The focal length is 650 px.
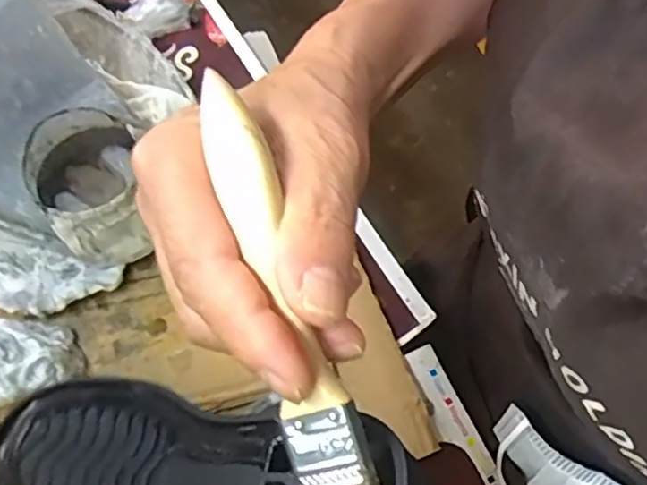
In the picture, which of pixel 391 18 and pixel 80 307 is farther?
pixel 80 307

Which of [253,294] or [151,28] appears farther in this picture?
[151,28]

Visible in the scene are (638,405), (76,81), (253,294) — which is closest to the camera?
(253,294)

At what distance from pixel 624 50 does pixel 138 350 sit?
0.31 m

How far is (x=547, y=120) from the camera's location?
0.20 meters

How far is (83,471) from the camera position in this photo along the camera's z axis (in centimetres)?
28.0

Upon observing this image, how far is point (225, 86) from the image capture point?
0.18 m

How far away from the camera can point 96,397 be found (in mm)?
302

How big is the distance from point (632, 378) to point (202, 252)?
0.13 meters

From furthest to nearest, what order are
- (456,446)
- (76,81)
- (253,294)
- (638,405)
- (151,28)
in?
(151,28)
(76,81)
(456,446)
(638,405)
(253,294)

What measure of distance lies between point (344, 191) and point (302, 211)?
1.5 cm

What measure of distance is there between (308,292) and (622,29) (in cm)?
12.4

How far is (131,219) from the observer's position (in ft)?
1.24

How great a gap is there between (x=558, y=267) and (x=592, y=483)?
0.15m

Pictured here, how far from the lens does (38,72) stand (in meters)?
0.38

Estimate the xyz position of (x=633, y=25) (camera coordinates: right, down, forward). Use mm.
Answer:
(93, -65, 188)

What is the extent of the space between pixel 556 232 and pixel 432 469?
0.21 meters

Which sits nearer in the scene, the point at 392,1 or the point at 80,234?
the point at 392,1

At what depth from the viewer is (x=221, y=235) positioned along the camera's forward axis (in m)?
0.18

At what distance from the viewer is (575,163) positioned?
0.18 metres

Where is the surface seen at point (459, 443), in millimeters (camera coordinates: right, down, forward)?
(78, 116, 362)

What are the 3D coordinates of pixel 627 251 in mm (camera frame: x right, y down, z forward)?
(79, 2, 161)

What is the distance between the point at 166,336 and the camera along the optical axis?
392 mm
